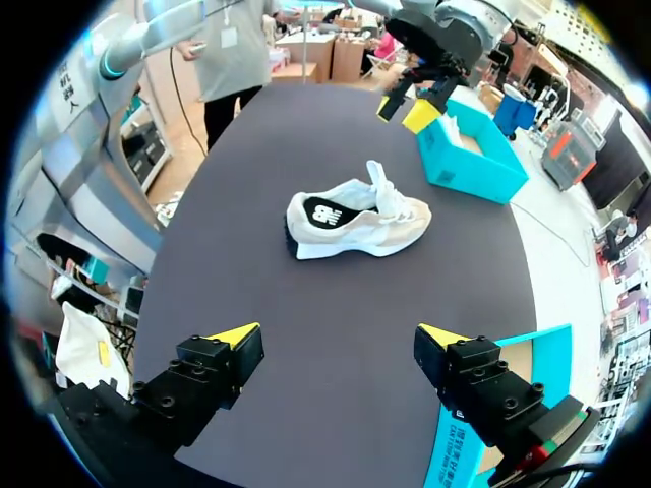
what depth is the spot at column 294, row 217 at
It's 322 mm away.

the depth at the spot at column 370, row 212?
319 mm or so.

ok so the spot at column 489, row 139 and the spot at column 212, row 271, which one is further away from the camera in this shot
Looks like the spot at column 489, row 139.

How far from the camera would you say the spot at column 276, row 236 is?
About 416 mm.

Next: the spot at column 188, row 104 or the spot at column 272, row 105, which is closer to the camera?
The spot at column 272, row 105 is the nearer one.

